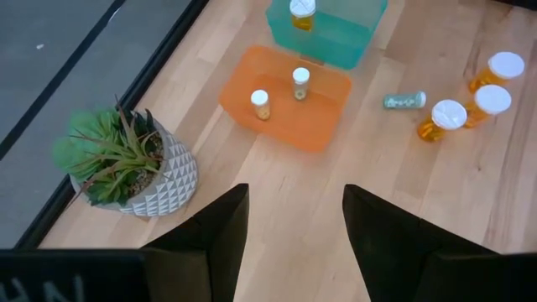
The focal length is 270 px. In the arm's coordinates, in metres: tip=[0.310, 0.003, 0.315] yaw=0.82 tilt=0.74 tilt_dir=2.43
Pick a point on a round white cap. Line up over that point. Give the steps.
Round white cap: at (492, 96)
Spot straight below the gripper: (286, 249)
Error right in the image ≈ 0.306 m
Error up in the image ≈ 0.202 m
Image right, in the arm's axes = (cos(yaw), sin(yaw)) = (cos(0.82), sin(0.82)) = (0.682, 0.731)
Image up, in the arm's axes = (-sin(yaw), cos(yaw)) = (-0.731, 0.682)
Move = error right × image right + error up × image up = 0.306 × (0.682, 0.731) + 0.202 × (-0.731, 0.682) = (0.061, 0.361) m
Target = tip + move = (0.310, 0.003) + (0.061, 0.361) = (0.371, 0.364) m
Length of the move = √(0.061² + 0.361²) = 0.366 m
Lined up before the move (within 0.02 m)? 0.366 ≥ 0.02, so no
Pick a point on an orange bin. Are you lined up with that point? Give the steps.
Orange bin: at (300, 124)
Spot straight below the gripper: (286, 249)
Error right in the image ≈ 0.030 m
Error up in the image ≈ 0.206 m
Image right, in the arm's axes = (cos(yaw), sin(yaw)) = (cos(0.82), sin(0.82)) = (0.682, 0.731)
Image up, in the arm's axes = (-sin(yaw), cos(yaw)) = (-0.731, 0.682)
Move = error right × image right + error up × image up = 0.030 × (0.682, 0.731) + 0.206 × (-0.731, 0.682) = (-0.130, 0.162) m
Target = tip + move = (0.310, 0.003) + (-0.130, 0.162) = (0.180, 0.165) m
Length of the move = √((-0.130)² + 0.162²) = 0.208 m
Lined up (within 0.02 m)? 0.208 ≥ 0.02, so no
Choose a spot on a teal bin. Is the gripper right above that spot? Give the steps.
Teal bin: at (336, 45)
Spot straight below the gripper: (286, 249)
Error right in the image ≈ 0.092 m
Error up in the image ≈ 0.317 m
Image right, in the arm's axes = (cos(yaw), sin(yaw)) = (cos(0.82), sin(0.82)) = (0.682, 0.731)
Image up, in the arm's axes = (-sin(yaw), cos(yaw)) = (-0.731, 0.682)
Move = error right × image right + error up × image up = 0.092 × (0.682, 0.731) + 0.317 × (-0.731, 0.682) = (-0.169, 0.283) m
Target = tip + move = (0.310, 0.003) + (-0.169, 0.283) = (0.141, 0.286) m
Length of the move = √((-0.169)² + 0.283²) = 0.330 m
Lined up (within 0.02 m)? 0.330 ≥ 0.02, so no
